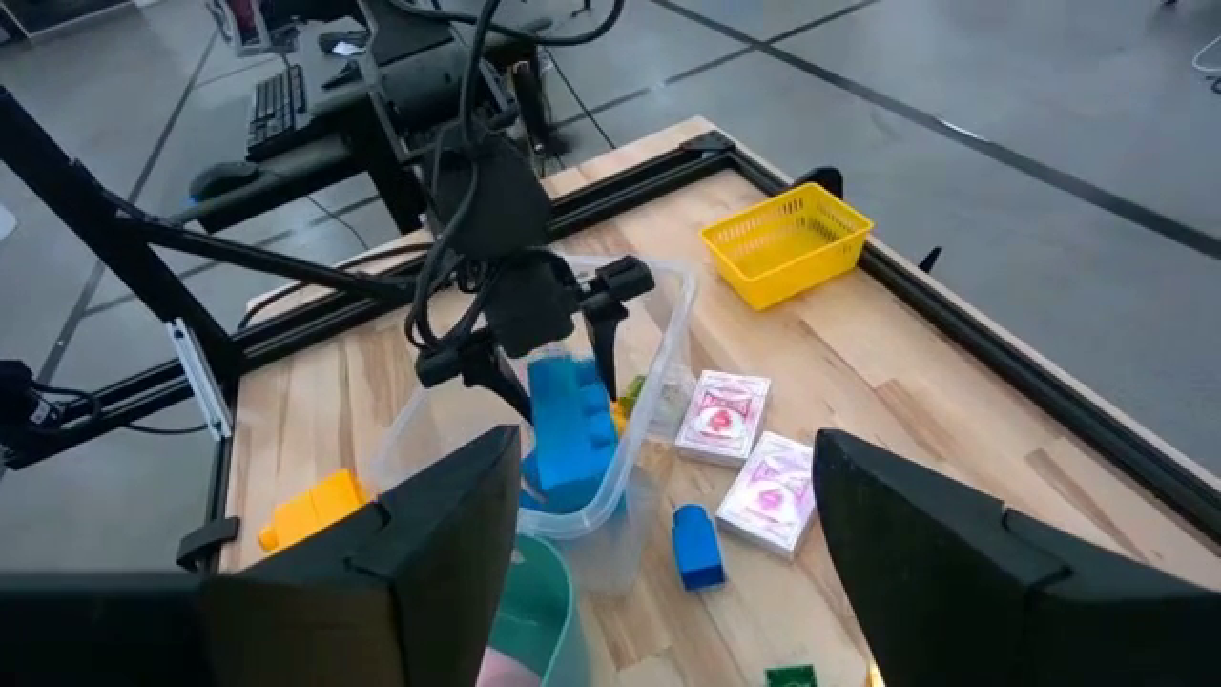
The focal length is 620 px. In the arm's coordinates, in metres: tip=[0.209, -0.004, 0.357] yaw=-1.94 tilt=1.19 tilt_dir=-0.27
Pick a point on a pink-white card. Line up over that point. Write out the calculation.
Pink-white card: pixel (765, 512)
Going straight down, the gripper lands: below the image
Offset right in the image ≈ 0.030 m
Offset up in the image ≈ 0.202 m
Image right, in the arm's axes = (cos(yaw), sin(yaw)) = (cos(-1.94), sin(-1.94)) = (-0.361, -0.933)
Image up, in the arm's axes = (-sin(yaw), cos(yaw)) = (0.933, -0.361)
Move = offset right × image right + offset up × image up = 0.030 × (-0.361, -0.933) + 0.202 × (0.933, -0.361) = (0.178, -0.101) m
New position = tip + move = (0.209, -0.004) + (0.178, -0.101) = (0.387, -0.105) m
Length of the move = √(0.178² + (-0.101)²) = 0.205 m
Already lined up (within 0.02 m)? 0.205 ≥ 0.02, so no
